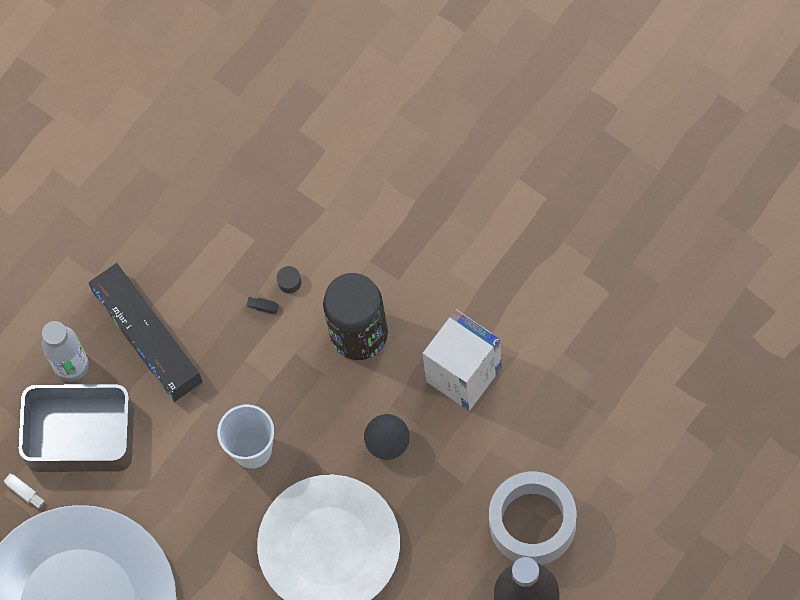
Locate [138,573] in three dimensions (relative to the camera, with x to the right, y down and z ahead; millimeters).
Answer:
(-322, 336, 3593)

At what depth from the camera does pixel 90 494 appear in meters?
3.638

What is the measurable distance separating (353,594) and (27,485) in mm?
432

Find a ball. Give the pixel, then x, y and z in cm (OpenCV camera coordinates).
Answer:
[386,436], at (-1.7, 16.7, 358.4)

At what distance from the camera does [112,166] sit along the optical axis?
377.8 cm

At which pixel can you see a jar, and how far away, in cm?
[355, 316], 354.7 cm

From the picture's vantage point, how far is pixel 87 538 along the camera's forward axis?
142.17 inches

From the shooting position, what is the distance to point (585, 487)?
360.8 cm

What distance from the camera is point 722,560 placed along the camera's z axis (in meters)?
3.569

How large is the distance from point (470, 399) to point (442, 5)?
554 millimetres

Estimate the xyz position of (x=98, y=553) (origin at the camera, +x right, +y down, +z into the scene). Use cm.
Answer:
(-37.2, 31.3, 360.9)

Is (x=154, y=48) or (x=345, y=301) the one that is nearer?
(x=345, y=301)

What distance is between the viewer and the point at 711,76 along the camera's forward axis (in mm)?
3775

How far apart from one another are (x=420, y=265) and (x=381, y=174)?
13.5cm

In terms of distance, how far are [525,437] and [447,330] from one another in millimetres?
182

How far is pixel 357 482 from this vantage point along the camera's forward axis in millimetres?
3607

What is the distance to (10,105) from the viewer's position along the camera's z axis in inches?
150.12

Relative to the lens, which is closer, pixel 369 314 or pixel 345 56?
pixel 369 314
